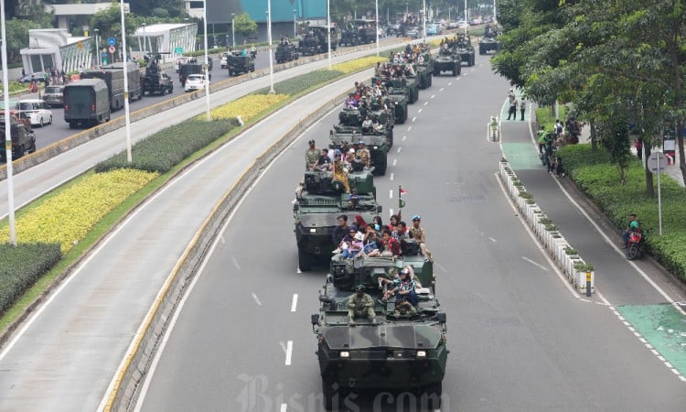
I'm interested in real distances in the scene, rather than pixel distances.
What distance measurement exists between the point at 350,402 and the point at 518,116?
185ft

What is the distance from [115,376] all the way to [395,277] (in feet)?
21.2

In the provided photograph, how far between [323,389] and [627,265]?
16620 mm

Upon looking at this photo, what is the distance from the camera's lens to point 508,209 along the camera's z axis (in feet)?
160

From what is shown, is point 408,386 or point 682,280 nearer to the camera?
point 408,386

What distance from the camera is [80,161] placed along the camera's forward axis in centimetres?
6253

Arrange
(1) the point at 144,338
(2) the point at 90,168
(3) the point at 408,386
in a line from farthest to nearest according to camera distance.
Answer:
1. (2) the point at 90,168
2. (1) the point at 144,338
3. (3) the point at 408,386

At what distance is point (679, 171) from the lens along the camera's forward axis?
54.2m

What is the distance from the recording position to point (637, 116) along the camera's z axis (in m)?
40.2

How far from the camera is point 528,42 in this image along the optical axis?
53.9 m

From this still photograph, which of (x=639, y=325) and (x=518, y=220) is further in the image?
(x=518, y=220)

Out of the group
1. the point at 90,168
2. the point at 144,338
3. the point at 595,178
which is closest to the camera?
the point at 144,338

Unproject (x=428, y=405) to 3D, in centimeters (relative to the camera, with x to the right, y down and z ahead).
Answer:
(173, 402, 2473)

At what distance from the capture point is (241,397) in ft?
83.5

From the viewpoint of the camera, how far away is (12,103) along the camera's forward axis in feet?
238

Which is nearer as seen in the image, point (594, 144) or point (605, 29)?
point (605, 29)

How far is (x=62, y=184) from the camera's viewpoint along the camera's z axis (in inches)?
2174

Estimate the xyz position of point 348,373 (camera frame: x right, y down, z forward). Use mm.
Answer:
(117, 3278, 24031)

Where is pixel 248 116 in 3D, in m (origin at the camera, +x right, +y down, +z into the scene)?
(-5.94, -5.60, 76.81)

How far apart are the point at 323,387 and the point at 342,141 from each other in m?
31.4

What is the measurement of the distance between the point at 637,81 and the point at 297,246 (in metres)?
12.4

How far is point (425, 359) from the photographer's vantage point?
2380cm

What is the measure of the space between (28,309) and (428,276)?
414 inches
